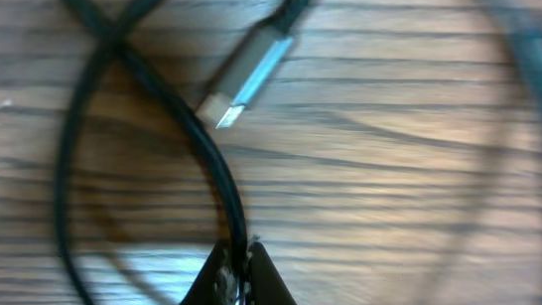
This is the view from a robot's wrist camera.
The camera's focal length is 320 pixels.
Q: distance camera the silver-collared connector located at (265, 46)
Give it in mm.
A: That's 87 mm.
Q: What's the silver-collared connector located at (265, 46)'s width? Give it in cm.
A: I'd estimate 1 cm.
